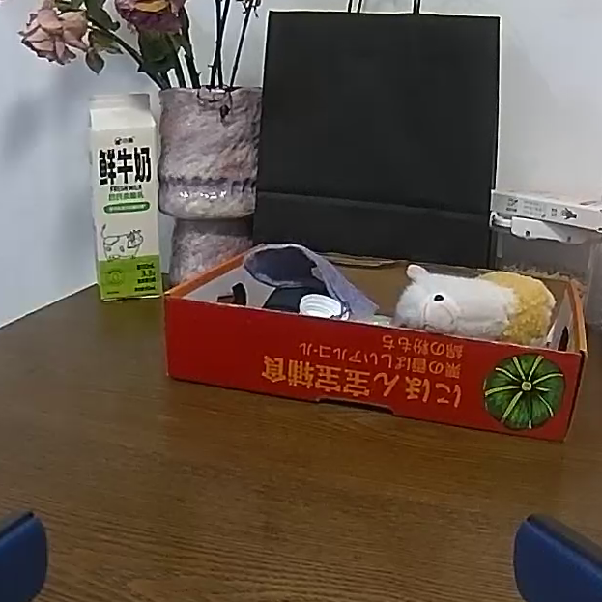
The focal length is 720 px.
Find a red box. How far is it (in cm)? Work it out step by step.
Location: (472, 383)
Opposite edges: (165, 335), (584, 360)
Apparent size = √((584 - 165)² + (360 - 335)²) = 420 px
Actual size ≈ 32.5 cm
Distance from the camera = focal length · actual size / apparent size = 720 · 32.5 / 420 = 55.7 cm
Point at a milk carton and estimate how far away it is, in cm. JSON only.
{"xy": [123, 129], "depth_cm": 75.6}
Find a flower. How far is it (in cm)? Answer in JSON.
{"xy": [58, 33], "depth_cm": 66.6}
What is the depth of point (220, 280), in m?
0.662
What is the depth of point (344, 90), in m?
0.708
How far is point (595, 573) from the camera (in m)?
0.100
